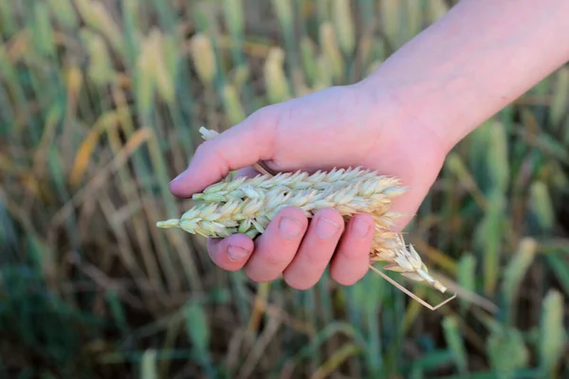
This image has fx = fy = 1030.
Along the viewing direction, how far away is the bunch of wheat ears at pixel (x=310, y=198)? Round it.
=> 39 centimetres
